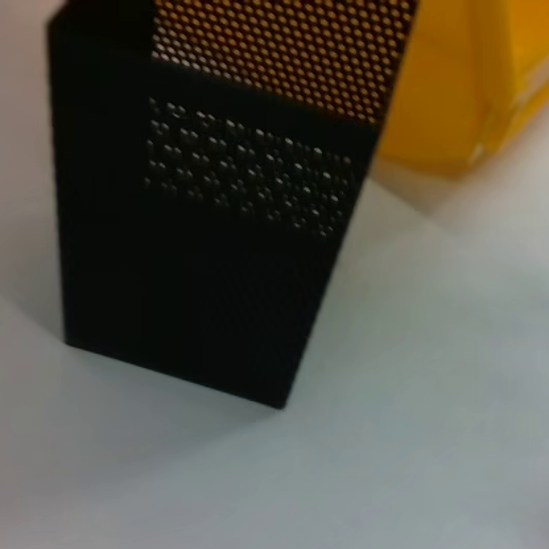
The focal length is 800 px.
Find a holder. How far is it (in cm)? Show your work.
Position in the image: (223, 225)
Endpoints: (57, 204), (355, 204)
Apparent size = 355 − 57 = 298 px
Physical size ≈ 7.5 cm
Depth = focal length × physical size ÷ apparent size = 800 × 7.5 ÷ 298 = 20.1 cm
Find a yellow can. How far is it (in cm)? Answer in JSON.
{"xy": [499, 79], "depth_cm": 27.0}
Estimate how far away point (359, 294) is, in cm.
28.7
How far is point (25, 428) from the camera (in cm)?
23.4
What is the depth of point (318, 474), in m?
0.242
